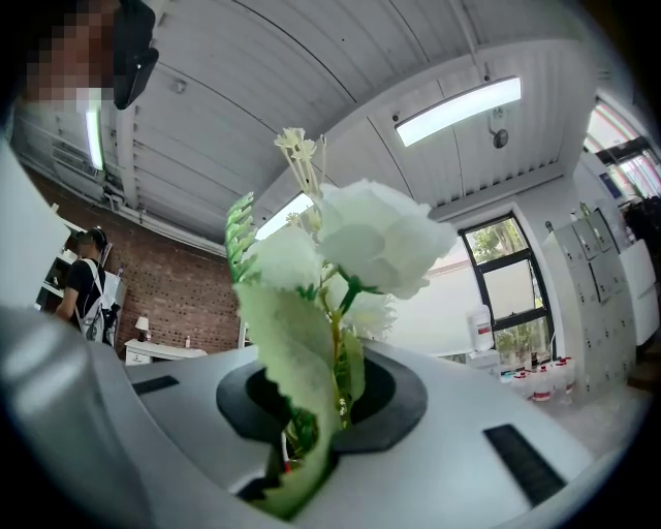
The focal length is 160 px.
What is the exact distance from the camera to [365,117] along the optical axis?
966 millimetres

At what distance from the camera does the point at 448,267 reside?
2133 millimetres

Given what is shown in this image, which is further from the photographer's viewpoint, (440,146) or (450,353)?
(450,353)

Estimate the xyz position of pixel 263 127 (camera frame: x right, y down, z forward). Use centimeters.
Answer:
(-60.4, -126.7, 117.1)

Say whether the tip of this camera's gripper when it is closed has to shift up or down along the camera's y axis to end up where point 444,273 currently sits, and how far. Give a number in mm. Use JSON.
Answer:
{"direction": "down", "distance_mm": 163}

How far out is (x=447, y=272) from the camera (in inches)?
83.61

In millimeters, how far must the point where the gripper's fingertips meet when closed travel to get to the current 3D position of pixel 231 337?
3345

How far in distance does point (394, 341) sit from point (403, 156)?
8.839 ft

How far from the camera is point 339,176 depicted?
5.632 feet

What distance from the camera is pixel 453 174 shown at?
1521mm

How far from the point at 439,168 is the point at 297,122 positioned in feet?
5.50

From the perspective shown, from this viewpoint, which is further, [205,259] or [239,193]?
[205,259]

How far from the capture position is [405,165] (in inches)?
59.99

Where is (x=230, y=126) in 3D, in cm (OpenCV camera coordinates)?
(-94.0, -130.3, 110.1)

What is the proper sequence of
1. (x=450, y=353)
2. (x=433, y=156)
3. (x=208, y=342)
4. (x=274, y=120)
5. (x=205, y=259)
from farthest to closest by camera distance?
(x=205, y=259), (x=208, y=342), (x=450, y=353), (x=433, y=156), (x=274, y=120)

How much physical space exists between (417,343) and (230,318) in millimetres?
3360

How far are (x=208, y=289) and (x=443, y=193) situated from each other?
4.23m

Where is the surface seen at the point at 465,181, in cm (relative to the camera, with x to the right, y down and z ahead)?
(188.0, -106.8, 157.8)

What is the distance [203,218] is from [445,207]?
4.01m

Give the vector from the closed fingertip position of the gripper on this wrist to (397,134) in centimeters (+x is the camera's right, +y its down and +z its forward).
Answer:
(69.2, -127.5, 110.4)

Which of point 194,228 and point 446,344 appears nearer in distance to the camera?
point 446,344

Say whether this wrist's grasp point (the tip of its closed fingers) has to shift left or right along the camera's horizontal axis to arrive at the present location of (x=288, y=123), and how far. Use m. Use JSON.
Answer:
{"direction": "left", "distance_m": 0.350}

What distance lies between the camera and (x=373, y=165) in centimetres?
156.9

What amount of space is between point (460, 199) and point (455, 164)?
69.1cm

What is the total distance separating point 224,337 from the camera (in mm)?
2438

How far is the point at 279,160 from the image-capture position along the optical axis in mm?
1521

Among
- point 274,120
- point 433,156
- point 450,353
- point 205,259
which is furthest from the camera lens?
point 205,259
